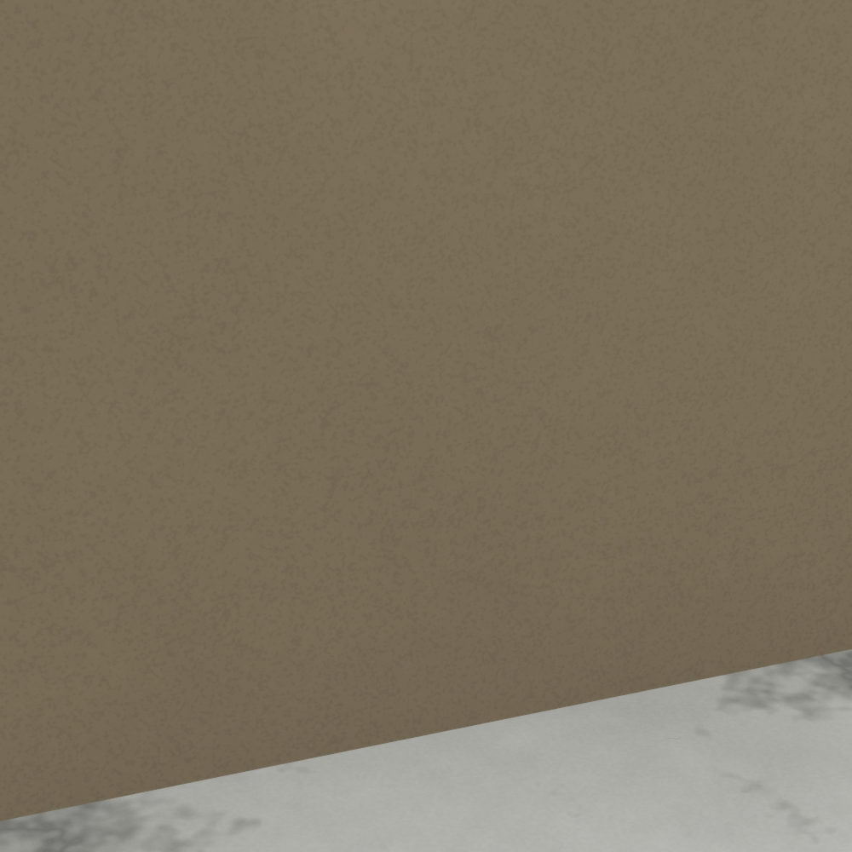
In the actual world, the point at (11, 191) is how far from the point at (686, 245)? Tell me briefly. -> Best guess: 0.120 metres.
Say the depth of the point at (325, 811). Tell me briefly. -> The depth is 0.339 metres.
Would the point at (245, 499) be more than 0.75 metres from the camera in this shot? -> no
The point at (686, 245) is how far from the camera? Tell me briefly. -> I'd estimate 0.346 metres.
